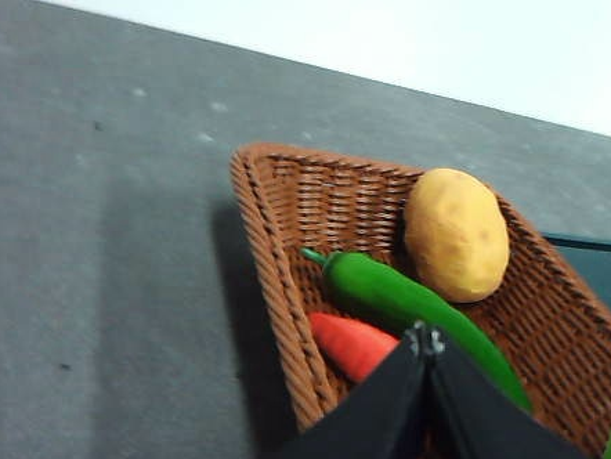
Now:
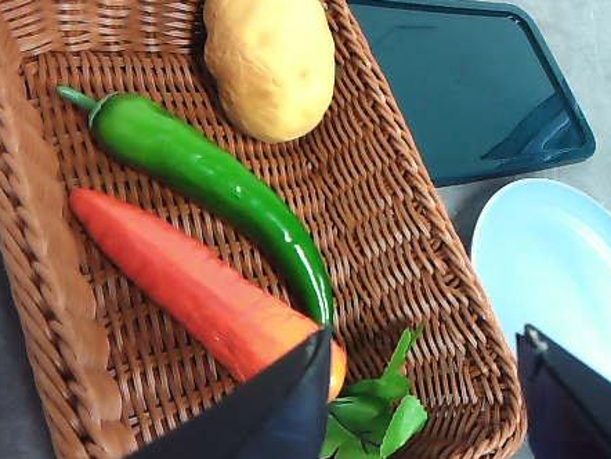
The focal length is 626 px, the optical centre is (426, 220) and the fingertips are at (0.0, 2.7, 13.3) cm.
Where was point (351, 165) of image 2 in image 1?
[533, 319]
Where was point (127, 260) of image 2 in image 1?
[349, 357]
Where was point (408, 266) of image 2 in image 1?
[606, 394]
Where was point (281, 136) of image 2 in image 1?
[469, 286]
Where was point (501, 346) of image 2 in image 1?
out of view
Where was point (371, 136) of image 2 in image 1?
[548, 290]
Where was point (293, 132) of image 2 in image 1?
[479, 283]
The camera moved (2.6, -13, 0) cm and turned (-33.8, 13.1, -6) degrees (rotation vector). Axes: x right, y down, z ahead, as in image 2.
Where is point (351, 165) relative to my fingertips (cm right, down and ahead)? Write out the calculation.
Match in image 1: (533, 319)
Lens distortion: small
Without the rotation = (533, 319) rotated by (33.8, -13.1, 6) degrees = (397, -65)
Shift in y = -65 - 165 = -230 px
Pixels from centre = -65 - 220 = -285 px
Depth = (focal length * move down - pixels from centre * move ahead) / shift = (626 * (-13) - (-285) * 0) / (-230) = (-8138 - 0) / (-230) = -8138 / (-230) = 35.4 cm
Right of the camera = (x - centre x) * depth / focal length = (351 - 426) * 35.4 / 626 = -4.2 cm
Down from the camera = (y - centre y) * depth / focal length = (165 - 220) * 35.4 / 626 = -3.1 cm
Offset = (right, down, depth) - fingertips = (-4.2, -3.1, 35.4) - (0.0, 2.7, 13.3) = (-4.2, -5.8, 22.1) cm
Between the fingers? no
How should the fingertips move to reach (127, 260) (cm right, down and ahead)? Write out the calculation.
Match in image 1: (349, 357)
Lens distortion: small
Without the rotation = (349, 357) rotated by (33.8, -13.1, 6) degrees = (189, -49)
Shift in y = -49 - 260 = -309 px
Pixels from centre = -49 - 220 = -269 px
Depth = (focal length * move down - pixels from centre * move ahead) / shift = (626 * (-13) - (-269) * 0) / (-309) = (-8138 - 0) / (-309) = -8138 / (-309) = 26.3 cm
Right of the camera = (x - centre x) * depth / focal length = (127 - 426) * 26.3 / 626 = -12.6 cm
Down from the camera = (y - centre y) * depth / focal length = (260 - 220) * 26.3 / 626 = 1.7 cm
Offset = (right, down, depth) - fingertips = (-12.6, 1.7, 26.3) - (0.0, 2.7, 13.3) = (-12.6, -1.0, 13.0) cm
Between the fingers? no
